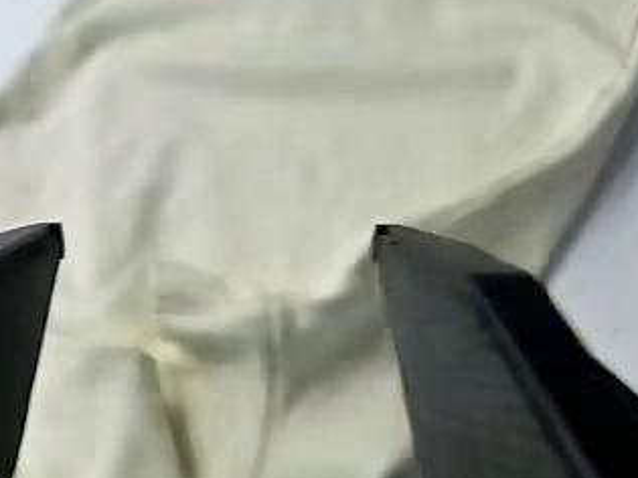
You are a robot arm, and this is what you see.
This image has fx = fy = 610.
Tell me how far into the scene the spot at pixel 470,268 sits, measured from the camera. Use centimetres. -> 8.1
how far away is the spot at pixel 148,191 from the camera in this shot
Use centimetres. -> 25.5
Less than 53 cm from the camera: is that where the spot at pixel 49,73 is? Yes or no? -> Yes.
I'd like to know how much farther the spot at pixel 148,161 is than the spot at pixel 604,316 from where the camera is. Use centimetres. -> 5.9
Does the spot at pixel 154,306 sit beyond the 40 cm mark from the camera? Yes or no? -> No.
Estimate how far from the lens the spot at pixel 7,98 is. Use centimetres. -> 30.2
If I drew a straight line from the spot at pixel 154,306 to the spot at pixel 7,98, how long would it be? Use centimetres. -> 16.2
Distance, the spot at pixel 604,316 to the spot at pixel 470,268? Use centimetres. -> 14.2
